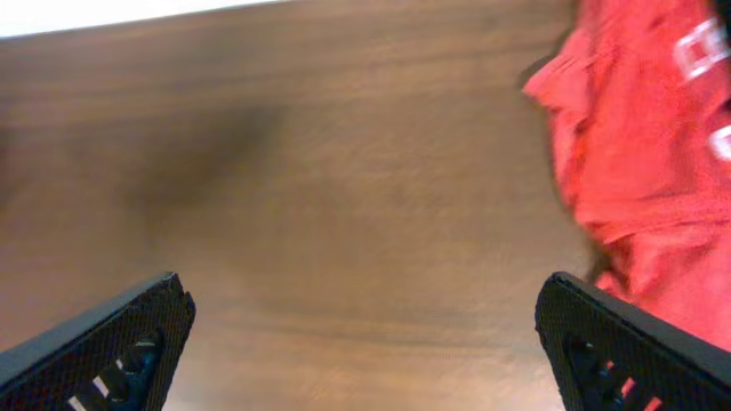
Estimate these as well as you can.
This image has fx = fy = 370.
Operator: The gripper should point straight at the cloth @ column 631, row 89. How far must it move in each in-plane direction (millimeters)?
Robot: right by 244 mm and up by 27 mm
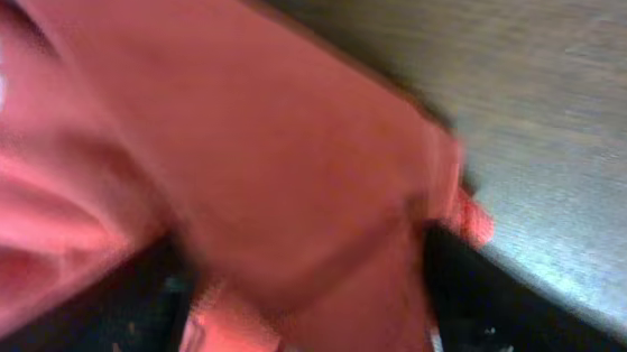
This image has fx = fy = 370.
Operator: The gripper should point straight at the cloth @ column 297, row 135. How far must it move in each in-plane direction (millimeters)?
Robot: left by 4 mm and up by 26 mm
